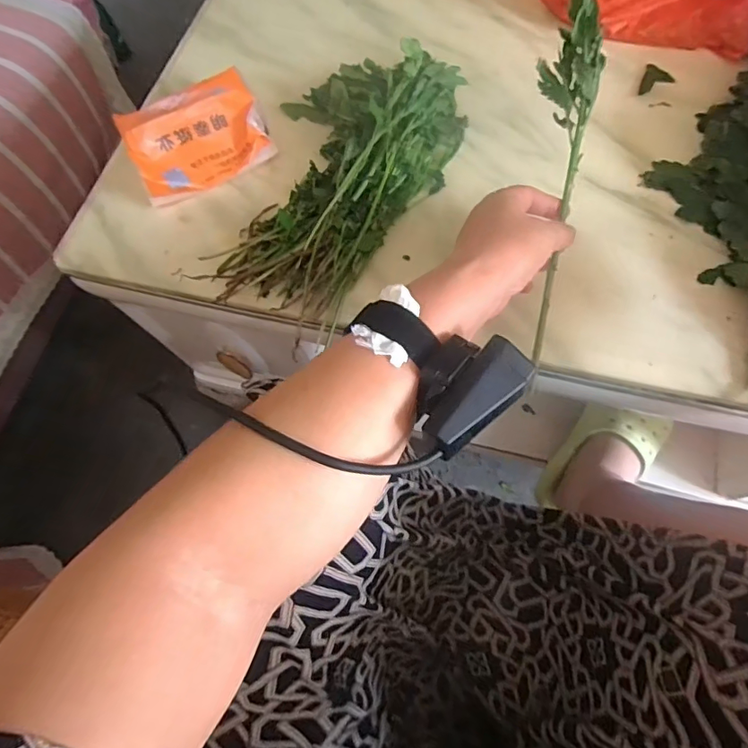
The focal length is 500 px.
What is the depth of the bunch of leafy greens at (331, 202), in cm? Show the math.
Edge pixels: (416, 40), (303, 318)
Real span ≈ 27.0 cm
Apparent span = √((416 − 303)² + (318 − 40)²) = 300 px
Depth = focal length × real span ÷ apparent span = 500 × 27.0 ÷ 300 = 45.0 cm
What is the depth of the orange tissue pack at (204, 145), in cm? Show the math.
Edge pixels: (128, 156), (255, 102)
Real span ≈ 13.0 cm
Apparent span = √((255 − 128)² + (156 − 102)²) = 138 px
Depth = focal length × real span ÷ apparent span = 500 × 13.0 ÷ 138 = 47.1 cm
